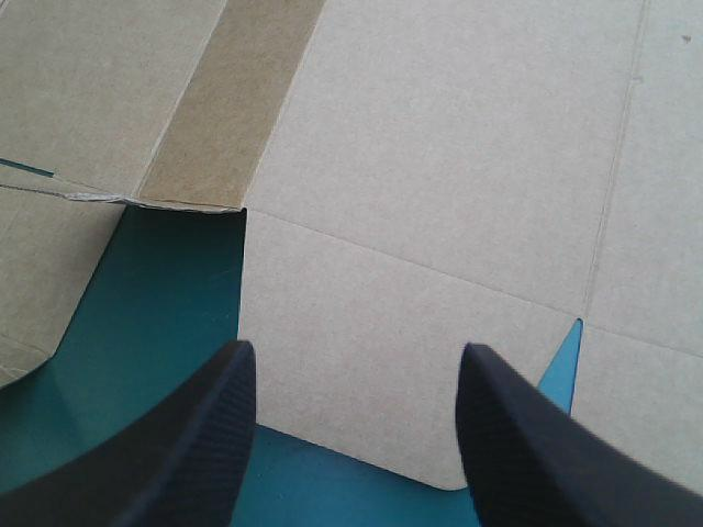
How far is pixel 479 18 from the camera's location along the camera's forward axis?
34.6 cm

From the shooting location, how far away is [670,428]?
0.839 ft

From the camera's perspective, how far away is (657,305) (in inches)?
10.81

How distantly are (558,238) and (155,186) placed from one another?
0.754 feet

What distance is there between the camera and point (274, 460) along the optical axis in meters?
0.271

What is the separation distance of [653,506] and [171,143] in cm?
31.5

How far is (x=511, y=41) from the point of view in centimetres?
33.7

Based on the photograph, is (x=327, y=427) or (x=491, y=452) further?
(x=327, y=427)

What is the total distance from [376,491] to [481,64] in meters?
0.249

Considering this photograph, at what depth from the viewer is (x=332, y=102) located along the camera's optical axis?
328mm

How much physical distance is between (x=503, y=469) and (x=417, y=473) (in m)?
0.182

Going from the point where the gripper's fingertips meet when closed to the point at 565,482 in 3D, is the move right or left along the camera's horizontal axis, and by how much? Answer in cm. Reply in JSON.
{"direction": "right", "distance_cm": 2.6}

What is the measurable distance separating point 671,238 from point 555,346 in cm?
8.5

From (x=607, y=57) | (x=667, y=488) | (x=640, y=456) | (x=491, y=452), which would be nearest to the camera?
(x=667, y=488)

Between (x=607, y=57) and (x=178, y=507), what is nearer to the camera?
(x=178, y=507)

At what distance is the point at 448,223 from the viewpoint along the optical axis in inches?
11.76

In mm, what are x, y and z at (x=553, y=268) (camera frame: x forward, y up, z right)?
(286, -16, 106)

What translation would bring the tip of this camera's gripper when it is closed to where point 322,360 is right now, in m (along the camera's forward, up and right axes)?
(0.154, -0.030, -0.016)

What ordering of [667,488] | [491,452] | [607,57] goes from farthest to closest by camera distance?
[607,57], [491,452], [667,488]

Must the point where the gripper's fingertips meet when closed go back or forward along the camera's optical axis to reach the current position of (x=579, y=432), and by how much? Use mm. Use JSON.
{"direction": "back", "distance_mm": 38}

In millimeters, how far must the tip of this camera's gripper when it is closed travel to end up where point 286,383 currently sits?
160

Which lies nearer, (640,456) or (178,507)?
(178,507)

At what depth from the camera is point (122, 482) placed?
68 mm

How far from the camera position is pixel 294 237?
0.976ft

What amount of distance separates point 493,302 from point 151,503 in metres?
0.240

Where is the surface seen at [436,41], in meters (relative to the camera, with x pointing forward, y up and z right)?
(0.345, 0.125, 0.054)

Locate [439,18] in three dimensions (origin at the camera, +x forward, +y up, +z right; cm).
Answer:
(35.0, 14.1, 5.7)
